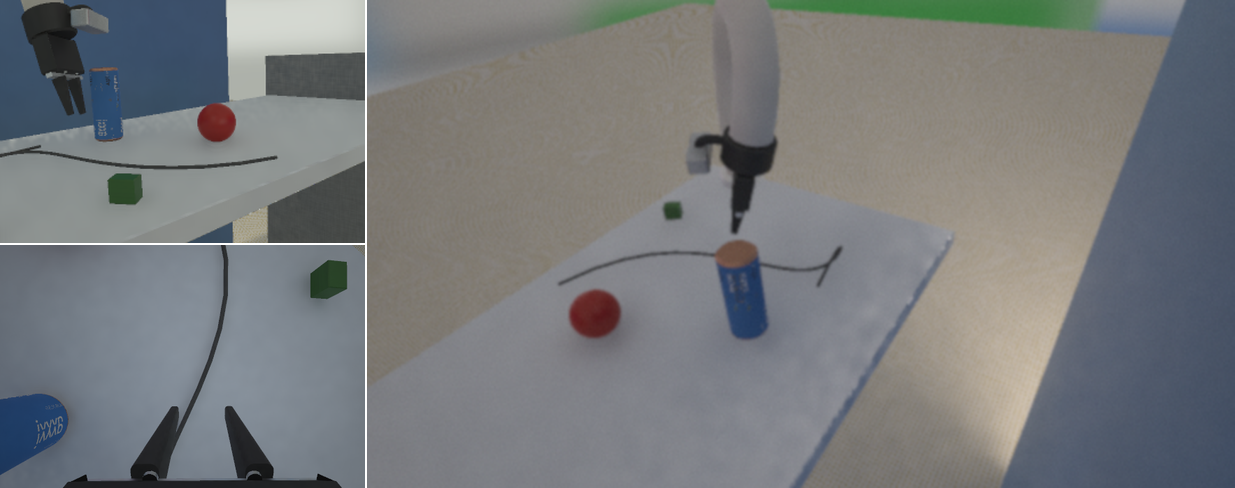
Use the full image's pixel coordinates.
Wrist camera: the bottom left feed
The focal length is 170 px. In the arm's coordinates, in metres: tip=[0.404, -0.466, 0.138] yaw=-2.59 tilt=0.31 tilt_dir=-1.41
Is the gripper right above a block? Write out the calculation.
Block: at (329, 279)
Spot straight below the gripper: (194, 398)
Gap right in the picture ~ 0.141 m
Gap up in the picture ~ 0.126 m
Picture right, in the arm's axes = (cos(yaw), sin(yaw)) = (cos(-2.59), sin(-2.59)) = (-0.852, -0.524)
Picture up, in the arm's axes = (-sin(yaw), cos(yaw)) = (0.524, -0.852)
Move = gap right * picture right + gap up * picture up = 0.141 * (-0.852, -0.524) + 0.126 * (0.524, -0.852) = (-0.054, -0.181) m
Target = tip + move = (0.404, -0.466) + (-0.054, -0.181) = (0.350, -0.647) m
Length of the move = sqrt((-0.054)**2 + (-0.181)**2) = 0.189 m
Lined up (within 0.02 m)? 0.189 >= 0.02, so no
